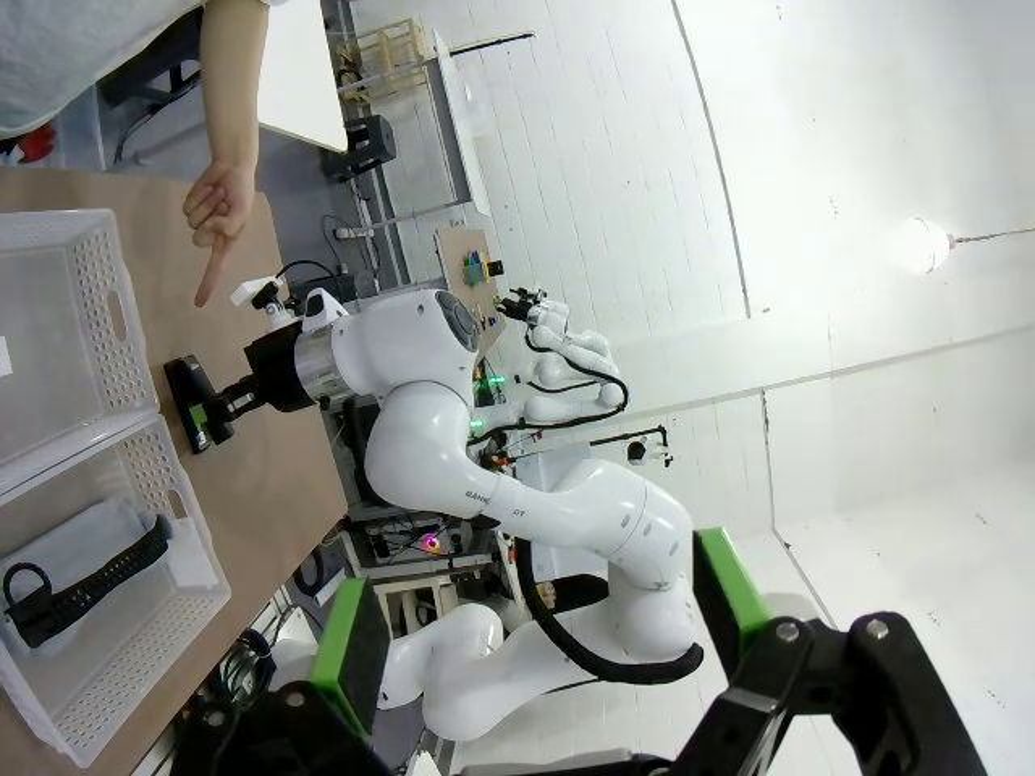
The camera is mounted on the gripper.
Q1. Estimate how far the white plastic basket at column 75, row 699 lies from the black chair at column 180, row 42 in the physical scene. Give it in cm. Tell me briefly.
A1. Around 175.4 centimetres, point to point.

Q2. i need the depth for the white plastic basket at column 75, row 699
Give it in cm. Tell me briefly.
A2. I'd estimate 36.5 centimetres.

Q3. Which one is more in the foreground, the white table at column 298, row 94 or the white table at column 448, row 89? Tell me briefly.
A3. The white table at column 298, row 94, I think.

